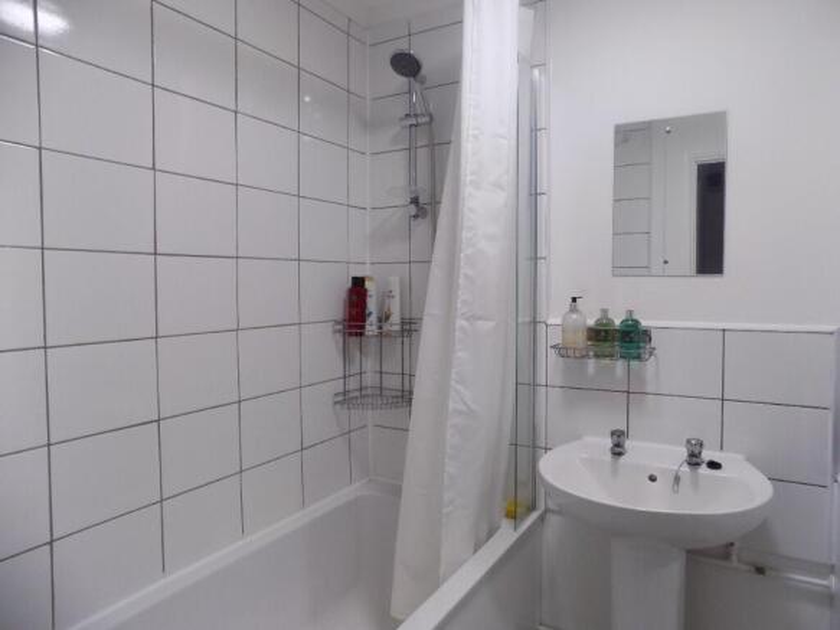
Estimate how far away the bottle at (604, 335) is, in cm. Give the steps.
Opposite edges: (602, 308), (602, 357)
Actual span: about 14.2 cm
Apparent span = 357 - 308 = 49 px
Focal length: about 560 px
Depth = focal length * actual span / apparent span = 560 * 14.2 / 49 = 162.3 cm
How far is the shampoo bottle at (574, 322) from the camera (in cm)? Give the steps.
Opposite edges: (575, 295), (574, 355)
Actual span: about 17.9 cm
Apparent span = sqrt((575 - 574)^2 + (355 - 295)^2) = 60 px
Depth = focal length * actual span / apparent span = 560 * 17.9 / 60 = 167.1 cm
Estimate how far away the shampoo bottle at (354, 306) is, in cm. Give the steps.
Opposite edges: (357, 276), (355, 336)
Actual span: about 21.2 cm
Apparent span = sqrt((357 - 355)^2 + (336 - 276)^2) = 60 px
Depth = focal length * actual span / apparent span = 560 * 21.2 / 60 = 197.9 cm
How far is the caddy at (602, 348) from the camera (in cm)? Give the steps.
Opposite edges: (555, 353), (652, 337)
Actual span: about 28.7 cm
Apparent span = sqrt((652 - 555)^2 + (353 - 337)^2) = 98 px
Depth = focal length * actual span / apparent span = 560 * 28.7 / 98 = 164.0 cm
